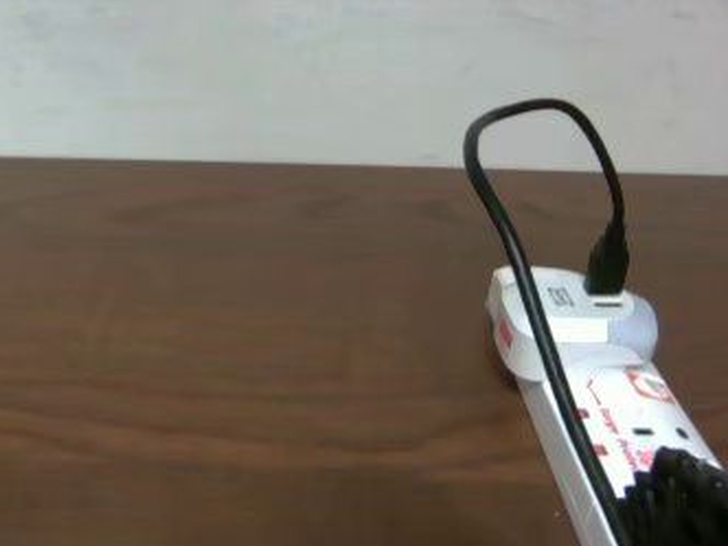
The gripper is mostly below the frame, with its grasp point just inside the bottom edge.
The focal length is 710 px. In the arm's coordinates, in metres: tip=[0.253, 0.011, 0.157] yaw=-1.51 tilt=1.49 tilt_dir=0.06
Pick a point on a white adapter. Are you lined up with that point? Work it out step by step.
White adapter: at (634, 417)
Going straight down, the gripper lands: below the picture
Offset right in the picture ≈ 0.161 m
Offset up in the picture ≈ 0.175 m
Picture right, in the arm's axes = (cos(yaw), sin(yaw)) = (cos(-1.51), sin(-1.51)) = (0.061, -0.998)
Picture up, in the arm's axes = (-sin(yaw), cos(yaw)) = (0.998, 0.061)
Move = offset right × picture right + offset up × picture up = 0.161 × (0.061, -0.998) + 0.175 × (0.998, 0.061) = (0.184, -0.150) m
Goal = tip + move = (0.253, 0.011) + (0.184, -0.150) = (0.437, -0.139) m
Distance to move = √(0.184² + (-0.150)²) = 0.237 m
Lined up (within 0.02 m)? 0.237 ≥ 0.02, so no
